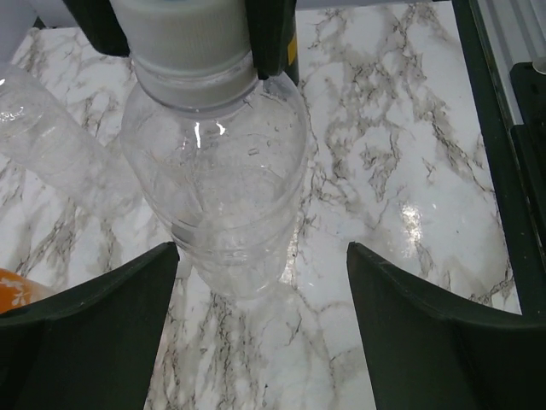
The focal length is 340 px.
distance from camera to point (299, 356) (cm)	29.0
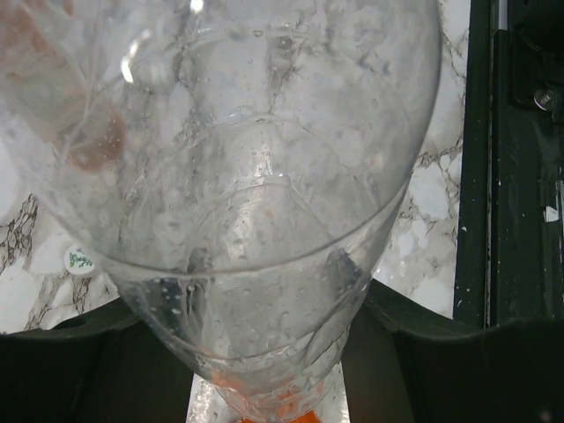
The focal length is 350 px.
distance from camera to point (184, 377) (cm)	11.2
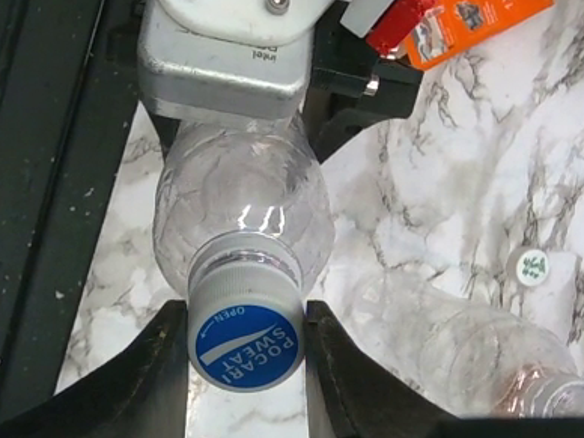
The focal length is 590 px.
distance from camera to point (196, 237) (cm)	17.2
